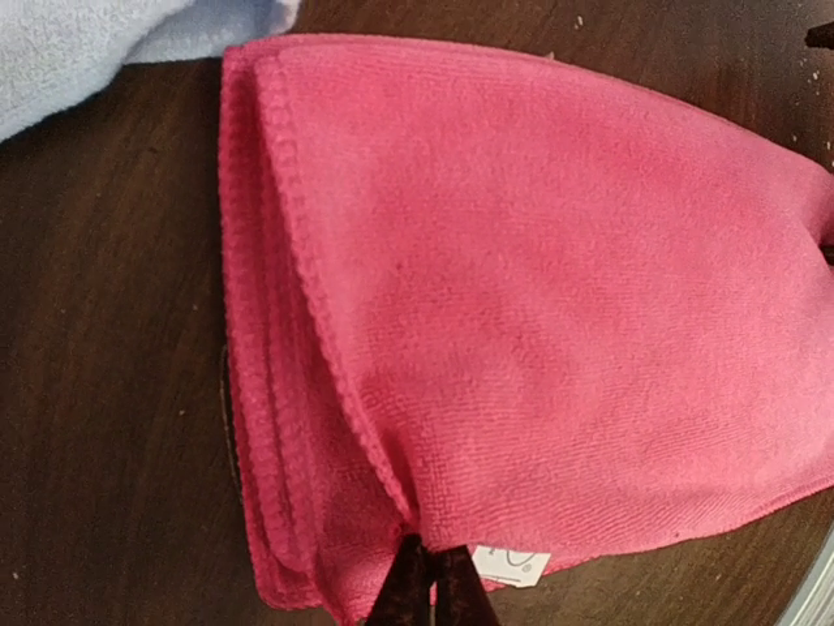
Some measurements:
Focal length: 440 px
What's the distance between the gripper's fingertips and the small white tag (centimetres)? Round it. 3
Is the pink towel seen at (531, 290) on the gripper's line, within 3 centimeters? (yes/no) No
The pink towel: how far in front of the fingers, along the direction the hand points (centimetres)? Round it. 3
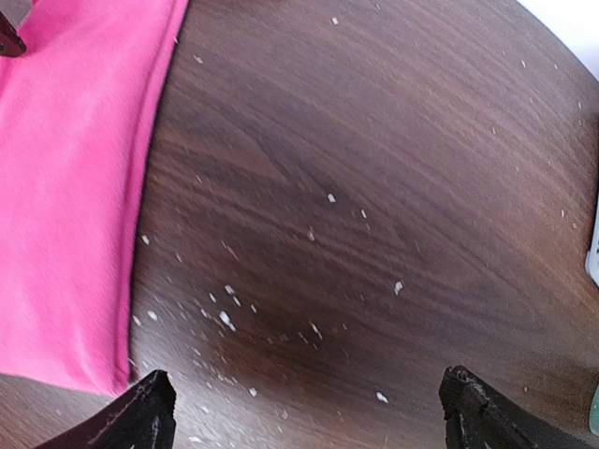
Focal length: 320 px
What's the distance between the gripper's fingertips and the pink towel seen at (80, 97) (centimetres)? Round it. 20
